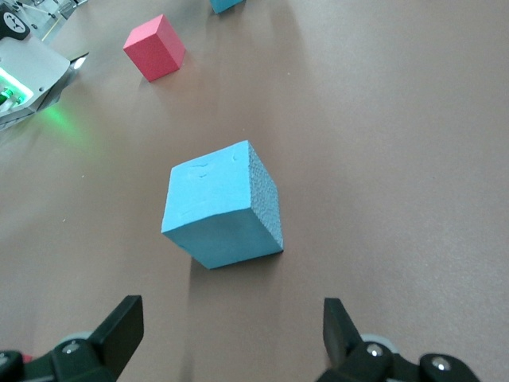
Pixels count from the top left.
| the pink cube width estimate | 8.0 cm. |
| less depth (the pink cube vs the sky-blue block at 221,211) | The sky-blue block. |
